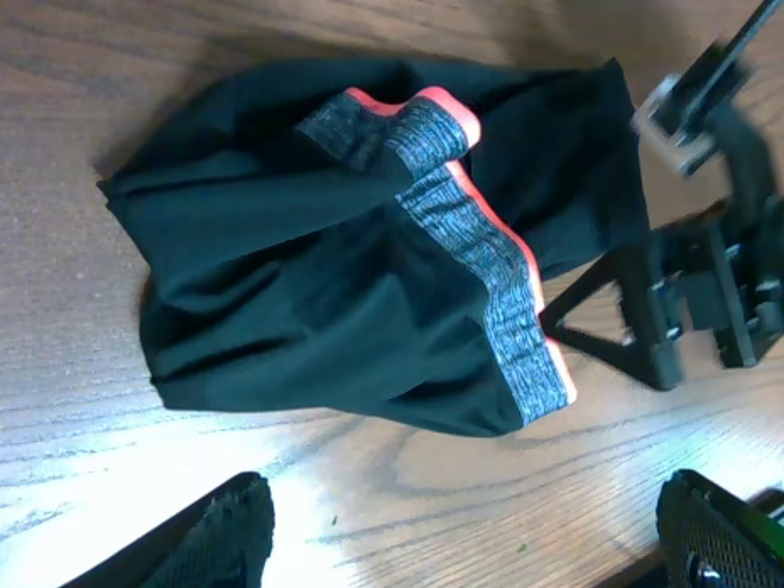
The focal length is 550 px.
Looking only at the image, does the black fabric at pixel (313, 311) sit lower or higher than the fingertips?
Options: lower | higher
higher
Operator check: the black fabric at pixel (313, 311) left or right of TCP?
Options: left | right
left
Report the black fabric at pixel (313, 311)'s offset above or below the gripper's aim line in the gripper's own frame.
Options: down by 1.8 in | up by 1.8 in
down by 1.8 in
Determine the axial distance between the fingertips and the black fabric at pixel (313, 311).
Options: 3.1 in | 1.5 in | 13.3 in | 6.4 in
6.4 in
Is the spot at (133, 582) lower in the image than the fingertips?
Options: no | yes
yes
